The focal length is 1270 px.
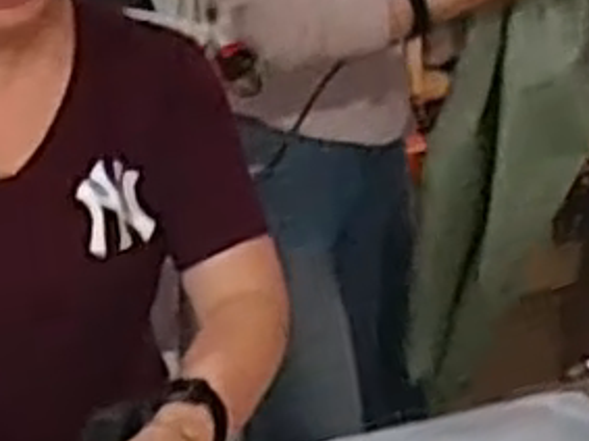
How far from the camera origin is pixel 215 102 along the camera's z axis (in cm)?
117.6

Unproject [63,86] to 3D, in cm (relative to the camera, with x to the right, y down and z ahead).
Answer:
(-19.7, -11.8, 114.9)

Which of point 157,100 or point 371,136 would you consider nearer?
point 157,100

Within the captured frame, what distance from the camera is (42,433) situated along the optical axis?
1137mm

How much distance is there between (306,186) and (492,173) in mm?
237

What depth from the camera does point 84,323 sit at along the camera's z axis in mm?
1147

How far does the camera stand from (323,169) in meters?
1.631

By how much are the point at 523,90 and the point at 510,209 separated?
0.157m

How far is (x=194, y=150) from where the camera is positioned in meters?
1.167

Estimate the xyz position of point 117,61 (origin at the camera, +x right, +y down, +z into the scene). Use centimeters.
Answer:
(-15.4, -14.2, 116.2)

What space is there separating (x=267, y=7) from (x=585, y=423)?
1.975 ft

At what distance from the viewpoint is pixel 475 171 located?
5.247 feet

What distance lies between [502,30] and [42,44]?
621 millimetres

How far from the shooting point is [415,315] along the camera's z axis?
5.483 feet

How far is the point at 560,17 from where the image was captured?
1.563 metres

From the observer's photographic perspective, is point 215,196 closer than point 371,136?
Yes

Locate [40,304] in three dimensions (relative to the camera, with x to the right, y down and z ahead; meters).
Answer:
(-0.210, 0.069, 1.138)

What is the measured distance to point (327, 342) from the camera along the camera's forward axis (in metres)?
1.673

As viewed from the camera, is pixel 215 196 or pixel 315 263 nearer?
pixel 215 196

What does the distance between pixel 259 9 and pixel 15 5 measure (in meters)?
0.499

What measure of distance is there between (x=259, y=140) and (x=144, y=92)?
470 mm
